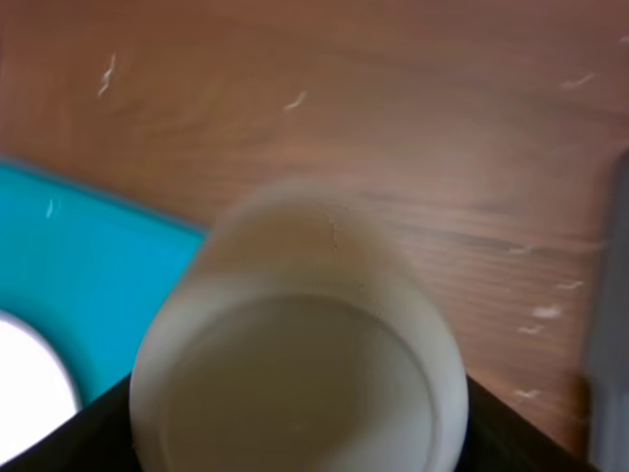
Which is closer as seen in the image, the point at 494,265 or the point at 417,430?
the point at 417,430

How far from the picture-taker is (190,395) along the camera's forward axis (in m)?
0.071

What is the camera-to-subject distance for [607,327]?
0.994 feet

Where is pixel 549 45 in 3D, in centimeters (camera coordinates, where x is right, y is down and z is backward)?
(17.4, -14.1, -32.0)

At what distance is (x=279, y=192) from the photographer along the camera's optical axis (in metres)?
0.324

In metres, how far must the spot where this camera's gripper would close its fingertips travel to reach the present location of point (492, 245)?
0.258

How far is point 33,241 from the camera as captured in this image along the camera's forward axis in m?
0.329

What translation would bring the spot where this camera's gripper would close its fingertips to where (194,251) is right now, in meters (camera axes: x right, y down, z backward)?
(-0.088, -0.023, -0.227)

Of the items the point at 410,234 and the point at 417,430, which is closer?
the point at 417,430

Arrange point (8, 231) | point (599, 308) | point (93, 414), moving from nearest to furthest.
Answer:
point (93, 414) < point (599, 308) < point (8, 231)

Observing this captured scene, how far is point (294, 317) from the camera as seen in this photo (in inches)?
2.74

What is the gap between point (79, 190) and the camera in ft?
1.086

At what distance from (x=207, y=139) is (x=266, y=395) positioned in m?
0.288

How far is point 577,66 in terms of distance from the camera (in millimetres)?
318

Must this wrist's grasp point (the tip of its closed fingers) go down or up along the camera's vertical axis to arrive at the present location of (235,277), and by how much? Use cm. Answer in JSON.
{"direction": "up", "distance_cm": 2.8}

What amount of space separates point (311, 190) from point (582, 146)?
0.200 meters

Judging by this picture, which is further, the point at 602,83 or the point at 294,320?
the point at 602,83

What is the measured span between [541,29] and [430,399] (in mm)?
342

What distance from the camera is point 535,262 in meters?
0.312

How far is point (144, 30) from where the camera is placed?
13.26 inches

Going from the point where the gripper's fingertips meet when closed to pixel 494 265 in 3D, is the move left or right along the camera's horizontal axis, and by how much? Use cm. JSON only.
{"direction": "right", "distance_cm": 13.5}

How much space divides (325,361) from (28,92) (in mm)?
385

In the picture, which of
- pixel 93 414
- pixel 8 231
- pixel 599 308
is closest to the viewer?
pixel 93 414

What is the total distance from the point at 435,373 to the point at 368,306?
0.017 meters

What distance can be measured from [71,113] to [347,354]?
35.5cm

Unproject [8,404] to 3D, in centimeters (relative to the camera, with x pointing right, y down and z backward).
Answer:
(-23.8, 13.1, -31.8)

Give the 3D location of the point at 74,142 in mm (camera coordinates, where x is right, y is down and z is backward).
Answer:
(-195, -76, -335)
